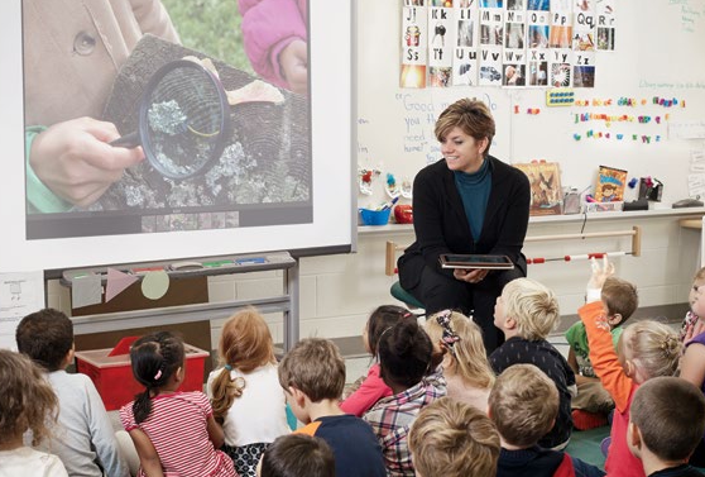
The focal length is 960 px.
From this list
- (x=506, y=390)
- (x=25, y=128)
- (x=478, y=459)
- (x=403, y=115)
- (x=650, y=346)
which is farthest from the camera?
(x=403, y=115)

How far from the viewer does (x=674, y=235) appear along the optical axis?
587 cm

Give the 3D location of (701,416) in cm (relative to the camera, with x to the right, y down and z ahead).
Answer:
(79, 40, 218)

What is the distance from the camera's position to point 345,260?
5.00 metres

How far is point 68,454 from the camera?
2867mm

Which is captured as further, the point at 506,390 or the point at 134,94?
the point at 134,94

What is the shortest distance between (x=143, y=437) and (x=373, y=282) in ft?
7.65

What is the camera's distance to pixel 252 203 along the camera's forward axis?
4.02 meters

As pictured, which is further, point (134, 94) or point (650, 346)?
point (134, 94)

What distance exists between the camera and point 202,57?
391 cm

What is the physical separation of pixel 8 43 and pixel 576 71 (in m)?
3.21

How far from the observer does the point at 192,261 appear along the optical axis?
387 centimetres

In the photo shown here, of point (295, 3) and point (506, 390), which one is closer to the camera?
point (506, 390)

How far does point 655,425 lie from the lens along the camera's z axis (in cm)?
218

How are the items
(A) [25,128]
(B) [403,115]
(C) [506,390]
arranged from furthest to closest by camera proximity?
(B) [403,115] > (A) [25,128] > (C) [506,390]

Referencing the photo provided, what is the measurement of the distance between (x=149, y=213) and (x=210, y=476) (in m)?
1.20

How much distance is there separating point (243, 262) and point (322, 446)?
2.11 meters

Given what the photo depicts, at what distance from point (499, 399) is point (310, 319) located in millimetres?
2723

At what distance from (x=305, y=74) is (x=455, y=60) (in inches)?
48.5

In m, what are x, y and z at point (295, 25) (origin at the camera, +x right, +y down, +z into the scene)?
(-0.25, -0.91, 4.08)

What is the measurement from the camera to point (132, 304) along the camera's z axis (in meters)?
4.43

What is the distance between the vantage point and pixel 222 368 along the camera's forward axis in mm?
3206

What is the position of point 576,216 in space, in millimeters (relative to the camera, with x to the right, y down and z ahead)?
(1267, -121, 5428)
